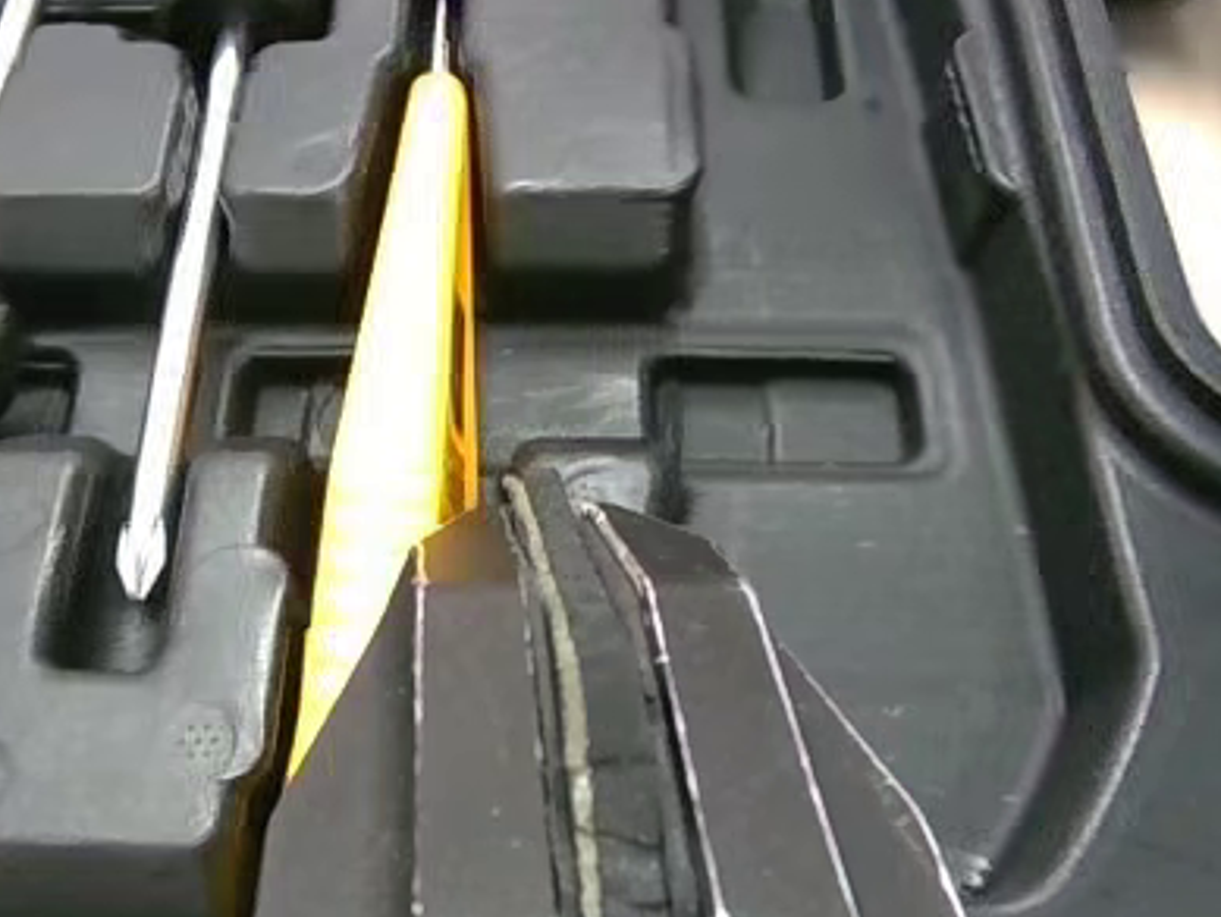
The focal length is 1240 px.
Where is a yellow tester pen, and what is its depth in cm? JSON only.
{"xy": [406, 447], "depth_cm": 10.9}
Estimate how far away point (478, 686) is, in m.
0.066
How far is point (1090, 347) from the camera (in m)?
0.113
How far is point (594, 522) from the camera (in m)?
0.091
